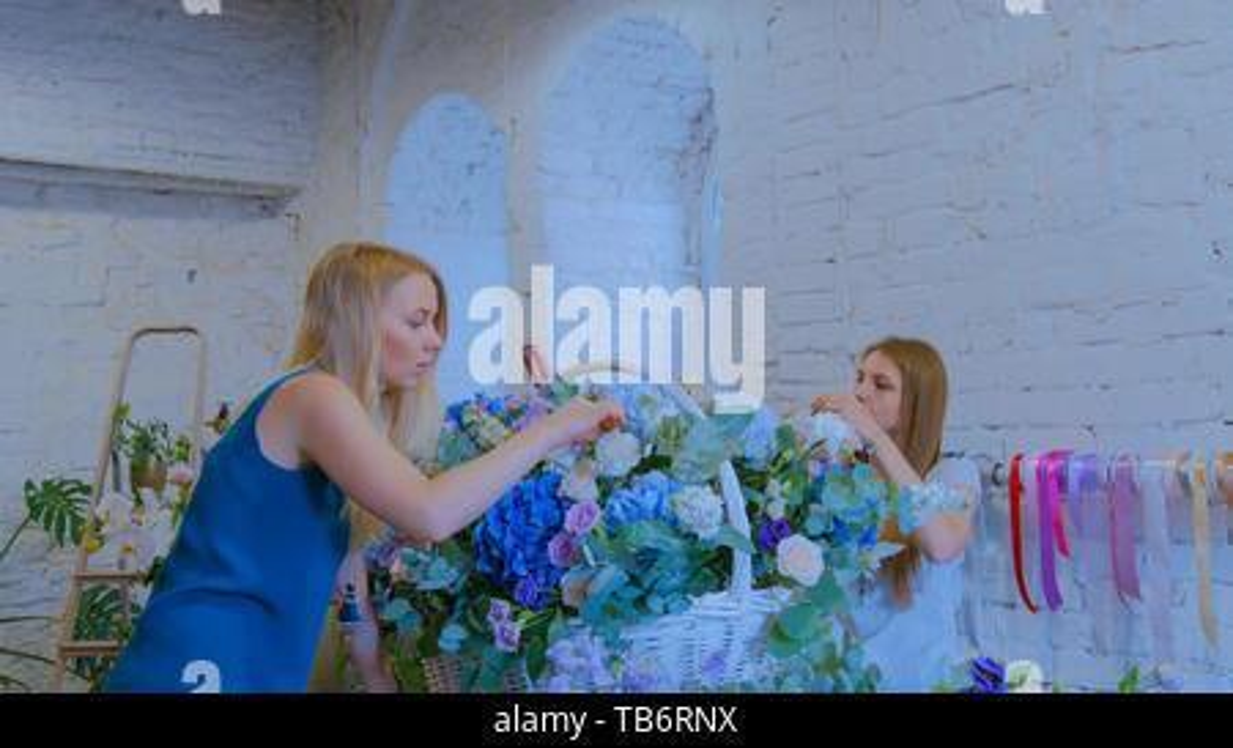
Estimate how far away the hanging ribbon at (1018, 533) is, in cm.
182.8
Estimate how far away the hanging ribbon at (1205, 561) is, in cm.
154.5
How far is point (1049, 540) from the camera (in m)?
1.77
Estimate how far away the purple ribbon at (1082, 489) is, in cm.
172.0
